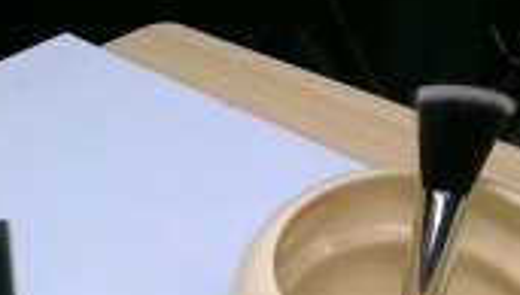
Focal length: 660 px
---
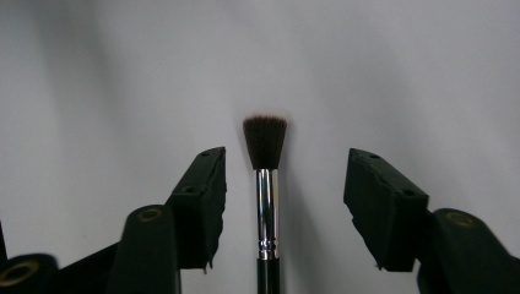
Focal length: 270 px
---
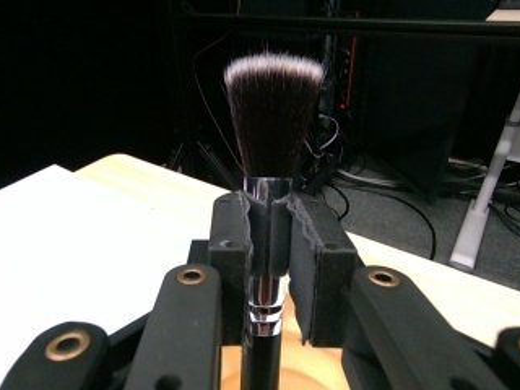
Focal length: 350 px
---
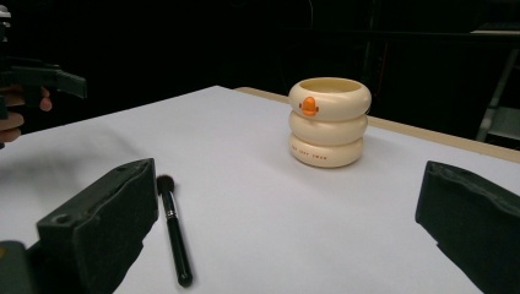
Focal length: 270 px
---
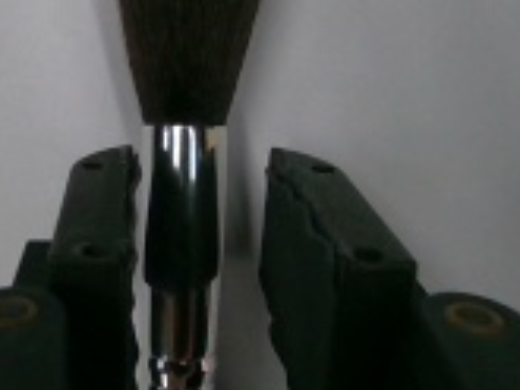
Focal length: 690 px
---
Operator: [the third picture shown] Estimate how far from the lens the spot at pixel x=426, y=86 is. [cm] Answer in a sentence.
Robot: That's 123.1 centimetres.
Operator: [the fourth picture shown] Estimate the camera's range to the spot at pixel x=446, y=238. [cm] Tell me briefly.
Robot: Around 7.5 centimetres.
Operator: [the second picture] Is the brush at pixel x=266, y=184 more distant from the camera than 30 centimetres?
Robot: no
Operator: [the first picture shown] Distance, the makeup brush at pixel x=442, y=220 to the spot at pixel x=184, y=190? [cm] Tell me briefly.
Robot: Somewhere around 20.5 centimetres.
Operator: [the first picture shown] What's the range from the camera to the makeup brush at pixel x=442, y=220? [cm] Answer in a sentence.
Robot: It's roughly 19.3 centimetres from the lens.
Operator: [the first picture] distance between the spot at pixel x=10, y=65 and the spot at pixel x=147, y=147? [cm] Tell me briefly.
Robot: Just about 18.1 centimetres.
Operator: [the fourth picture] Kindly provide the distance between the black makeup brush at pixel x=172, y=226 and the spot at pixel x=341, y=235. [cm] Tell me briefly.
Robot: Around 15.9 centimetres.
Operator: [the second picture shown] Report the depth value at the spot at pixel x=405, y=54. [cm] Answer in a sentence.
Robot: That's 16.4 centimetres.
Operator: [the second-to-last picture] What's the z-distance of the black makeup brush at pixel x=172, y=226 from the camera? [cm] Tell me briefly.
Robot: Estimated at 25.2 centimetres.
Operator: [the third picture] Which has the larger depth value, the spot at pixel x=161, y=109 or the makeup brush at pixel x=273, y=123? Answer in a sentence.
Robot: I think the spot at pixel x=161, y=109.
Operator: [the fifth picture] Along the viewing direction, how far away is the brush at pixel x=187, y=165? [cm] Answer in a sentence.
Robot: It's 9.0 centimetres away.
